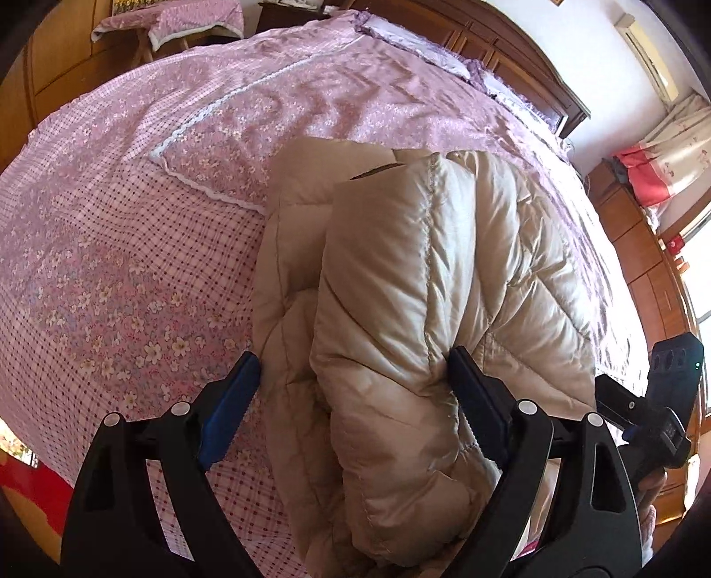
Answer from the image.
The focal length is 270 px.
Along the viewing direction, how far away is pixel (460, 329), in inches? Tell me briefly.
That's 4.6 inches.

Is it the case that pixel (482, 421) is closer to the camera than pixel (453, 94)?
yes

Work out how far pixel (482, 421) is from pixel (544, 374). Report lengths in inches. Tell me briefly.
That's roughly 3.0 inches.

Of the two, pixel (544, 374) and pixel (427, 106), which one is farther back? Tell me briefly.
pixel (427, 106)

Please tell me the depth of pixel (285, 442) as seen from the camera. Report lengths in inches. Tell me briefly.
Roughly 4.2 inches.

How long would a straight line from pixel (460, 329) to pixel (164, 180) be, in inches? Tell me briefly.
It comes to 9.4 inches.

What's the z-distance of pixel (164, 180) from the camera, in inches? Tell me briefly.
Its depth is about 6.9 inches.

